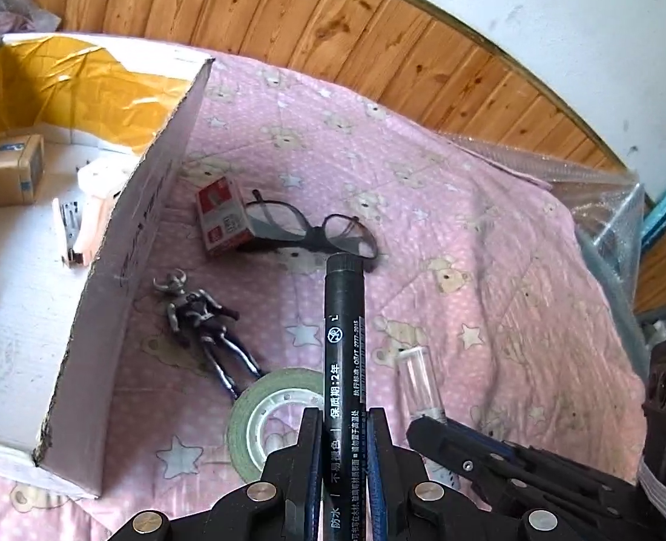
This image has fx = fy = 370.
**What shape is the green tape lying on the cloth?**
A round ring

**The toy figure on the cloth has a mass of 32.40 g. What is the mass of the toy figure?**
The toy figure has a mass of 32.40 g.

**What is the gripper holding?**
A black marker pen

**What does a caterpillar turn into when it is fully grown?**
A caterpillar turns into a butterfly or a moth.

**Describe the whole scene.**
Several small items, including a pair of glasses, a toy figure and some tape, lie on a pink cloth printed with bears and stars. An open cardboard box with a few things inside stands on the left. Wooden panelling and a pale wall are visible behind.

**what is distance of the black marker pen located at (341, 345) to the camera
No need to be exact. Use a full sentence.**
The black marker pen located at (341, 345) is at a depth of 11cm.

